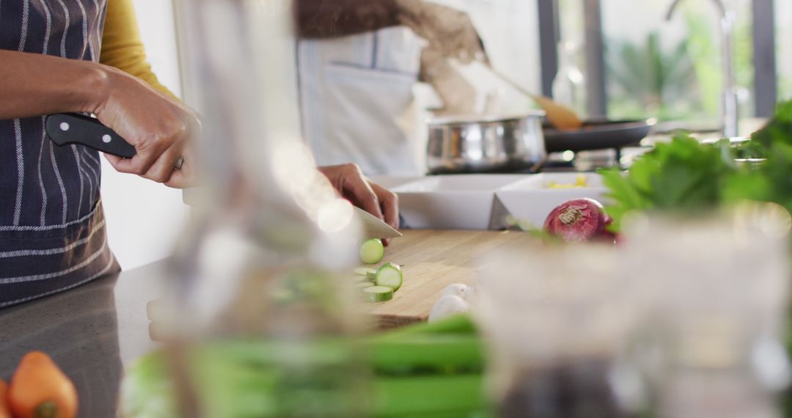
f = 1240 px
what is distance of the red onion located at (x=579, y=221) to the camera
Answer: 4.7 ft
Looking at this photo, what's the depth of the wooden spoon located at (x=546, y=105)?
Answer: 7.9 ft
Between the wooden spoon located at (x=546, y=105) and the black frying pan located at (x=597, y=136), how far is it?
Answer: 0.7 ft
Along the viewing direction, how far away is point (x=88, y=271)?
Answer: 5.1 ft
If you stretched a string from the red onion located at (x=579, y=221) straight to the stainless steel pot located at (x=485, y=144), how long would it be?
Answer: 2.1 ft
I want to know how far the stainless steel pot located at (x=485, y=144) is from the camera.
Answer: 6.7 ft
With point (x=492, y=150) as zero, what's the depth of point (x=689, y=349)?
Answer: -3.8 ft
